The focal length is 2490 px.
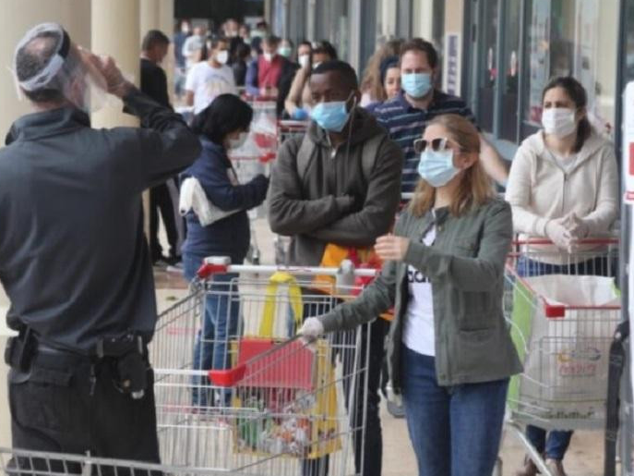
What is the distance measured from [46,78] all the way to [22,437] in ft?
3.52

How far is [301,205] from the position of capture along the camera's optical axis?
10.1 metres

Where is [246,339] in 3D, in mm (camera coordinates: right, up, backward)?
(-251, -363, -8912)

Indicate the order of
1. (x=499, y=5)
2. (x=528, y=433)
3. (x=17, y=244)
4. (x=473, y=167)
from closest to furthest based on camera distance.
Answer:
1. (x=17, y=244)
2. (x=473, y=167)
3. (x=528, y=433)
4. (x=499, y=5)

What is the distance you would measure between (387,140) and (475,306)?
87.2 inches

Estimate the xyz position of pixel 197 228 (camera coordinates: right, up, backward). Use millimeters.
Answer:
(-614, 47, -12752)

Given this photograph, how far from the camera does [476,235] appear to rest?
327 inches

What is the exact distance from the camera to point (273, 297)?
8936 millimetres

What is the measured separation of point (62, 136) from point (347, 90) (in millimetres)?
3228

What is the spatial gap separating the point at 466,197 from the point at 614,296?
2109 millimetres

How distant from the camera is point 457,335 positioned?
820 cm

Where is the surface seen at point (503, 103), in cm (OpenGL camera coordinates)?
(161, 116, -2159)

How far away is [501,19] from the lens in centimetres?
2184

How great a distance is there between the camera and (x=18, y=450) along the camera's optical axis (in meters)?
5.45

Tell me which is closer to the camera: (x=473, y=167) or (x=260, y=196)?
(x=473, y=167)

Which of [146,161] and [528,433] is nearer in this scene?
[146,161]

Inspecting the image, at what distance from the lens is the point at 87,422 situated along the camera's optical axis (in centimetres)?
728

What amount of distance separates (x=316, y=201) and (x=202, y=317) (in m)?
1.55

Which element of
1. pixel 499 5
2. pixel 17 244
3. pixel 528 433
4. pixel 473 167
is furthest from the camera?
pixel 499 5

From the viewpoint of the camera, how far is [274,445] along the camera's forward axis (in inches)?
328

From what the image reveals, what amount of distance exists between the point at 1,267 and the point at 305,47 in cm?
2409

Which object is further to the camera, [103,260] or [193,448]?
[193,448]

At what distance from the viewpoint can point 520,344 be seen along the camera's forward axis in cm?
981
